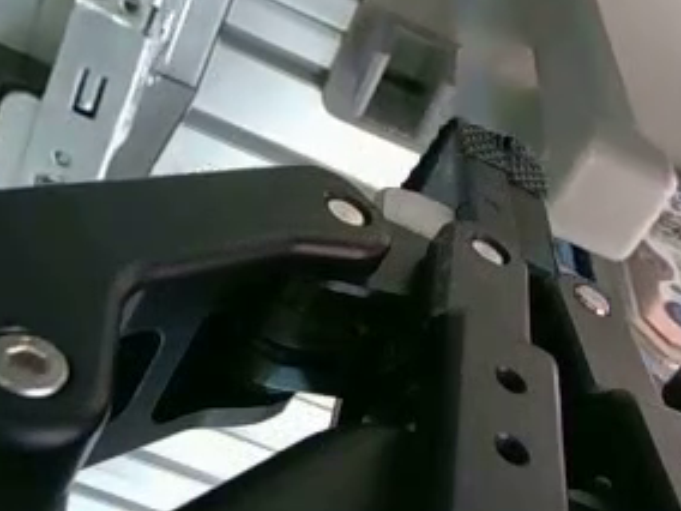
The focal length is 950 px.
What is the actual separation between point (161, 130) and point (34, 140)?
0.135 m

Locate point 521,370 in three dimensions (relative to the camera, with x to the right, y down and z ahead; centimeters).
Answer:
(1.9, 1.2, 9.8)

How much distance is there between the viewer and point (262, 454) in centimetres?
50.2

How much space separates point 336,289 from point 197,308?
18 mm

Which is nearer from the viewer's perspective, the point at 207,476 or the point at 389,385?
the point at 389,385

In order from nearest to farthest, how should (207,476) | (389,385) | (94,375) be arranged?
(94,375)
(389,385)
(207,476)

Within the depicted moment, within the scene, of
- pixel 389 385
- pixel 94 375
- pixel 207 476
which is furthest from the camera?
pixel 207 476

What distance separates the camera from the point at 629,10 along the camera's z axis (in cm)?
34.4

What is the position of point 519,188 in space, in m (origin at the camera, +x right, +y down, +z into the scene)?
(0.030, -0.011, 0.155)

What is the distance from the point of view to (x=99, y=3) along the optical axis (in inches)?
7.60

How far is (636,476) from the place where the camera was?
9.5 centimetres

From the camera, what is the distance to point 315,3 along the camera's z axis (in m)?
0.364

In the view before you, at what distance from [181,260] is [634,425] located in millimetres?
50

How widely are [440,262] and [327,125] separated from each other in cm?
28.0

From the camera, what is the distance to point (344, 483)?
0.086 meters

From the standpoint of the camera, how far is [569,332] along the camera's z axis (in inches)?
4.68

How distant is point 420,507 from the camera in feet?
0.262

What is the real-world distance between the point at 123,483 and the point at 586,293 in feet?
1.440

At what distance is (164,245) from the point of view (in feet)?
0.318

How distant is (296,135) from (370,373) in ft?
0.949

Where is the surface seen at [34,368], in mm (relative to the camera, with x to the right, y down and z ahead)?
(-24, 9, 77)

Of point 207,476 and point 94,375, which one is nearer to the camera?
point 94,375
